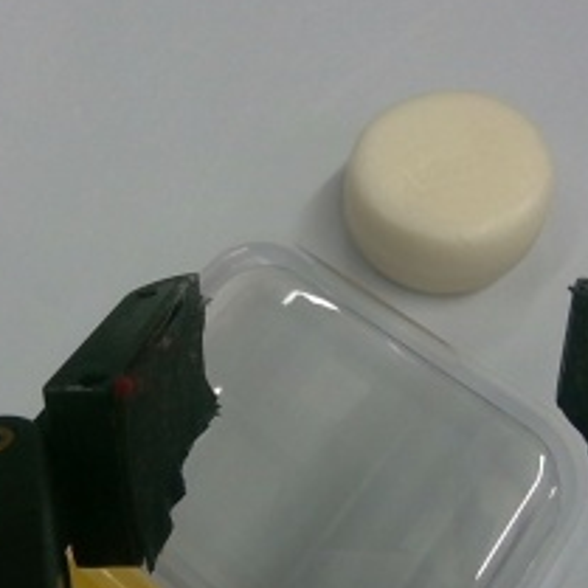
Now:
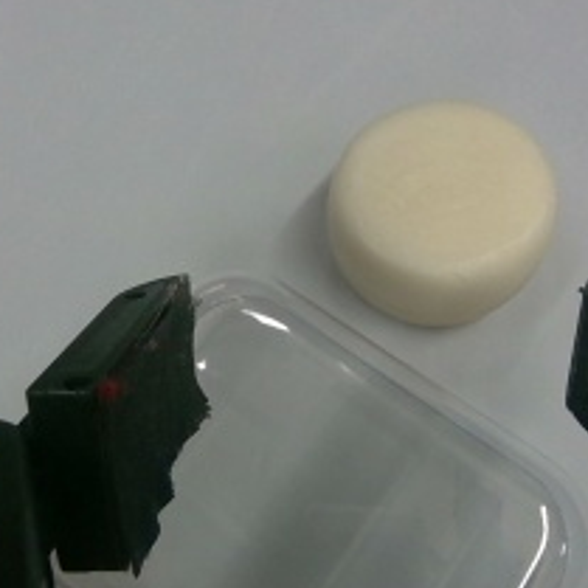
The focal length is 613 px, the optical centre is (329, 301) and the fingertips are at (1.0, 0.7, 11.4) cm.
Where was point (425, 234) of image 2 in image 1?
[433, 203]
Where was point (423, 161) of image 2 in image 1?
[433, 141]
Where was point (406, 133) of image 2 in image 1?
[418, 116]
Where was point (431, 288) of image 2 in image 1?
[439, 248]
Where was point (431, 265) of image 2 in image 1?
[439, 230]
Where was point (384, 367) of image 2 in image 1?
[395, 328]
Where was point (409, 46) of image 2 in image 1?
[424, 50]
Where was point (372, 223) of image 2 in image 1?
[385, 193]
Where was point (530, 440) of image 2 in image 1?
[532, 393]
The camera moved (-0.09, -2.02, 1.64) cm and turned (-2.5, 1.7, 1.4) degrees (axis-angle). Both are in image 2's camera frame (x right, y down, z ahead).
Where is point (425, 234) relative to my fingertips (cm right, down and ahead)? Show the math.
Match in image 1: (433, 203)
Lens distortion: small
Corrected for the turn = (433, 203) rotated by (2.5, -1.7, -1.4) degrees = (412, 174)
Parallax in y = 174 − 234 = -60 px
Pixels from centre = 174 − 301 = -127 px
Depth = (focal length × move down − pixels from centre × move ahead) / parallax = (613 × (-2.02) − (-127) × 1.64) / (-60) = (-1238.26 − (-208.28)) / (-60) = -1029.98 / (-60) = 17.2 cm
Right of the camera = (x − centre x) × depth / focal length = (425 − 329) × 17.2 / 613 = 2.7 cm
Down from the camera = (y − centre y) × depth / focal length = (234 − 301) × 17.2 / 613 = -1.9 cm
From the fingertips = (right, down, depth) − fingertips = (2.7, -1.9, 17.2) − (1.0, 0.7, 11.4) = (1.7, -2.6, 5.8) cm
Is that point where the fingertips would close? no
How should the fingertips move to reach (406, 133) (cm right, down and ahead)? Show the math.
Match in image 1: (418, 116)
Lens distortion: small
Corrected for the turn = (418, 116) rotated by (2.5, -1.7, -1.4) degrees = (396, 85)
Parallax in y = 85 − 133 = -48 px
Pixels from centre = 85 − 301 = -216 px
Depth = (focal length × move down − pixels from centre × move ahead) / parallax = (613 × (-2.02) − (-216) × 1.64) / (-48) = (-1238.26 − (-354.24)) / (-48) = -884.02 / (-48) = 18.4 cm
Right of the camera = (x − centre x) × depth / focal length = (406 − 329) × 18.4 / 613 = 2.3 cm
Down from the camera = (y − centre y) × depth / focal length = (133 − 301) × 18.4 / 613 = -5.0 cm
From the fingertips = (right, down, depth) − fingertips = (2.3, -5.0, 18.4) − (1.0, 0.7, 11.4) = (1.3, -5.7, 7.0) cm
Is that point where the fingertips would close? no
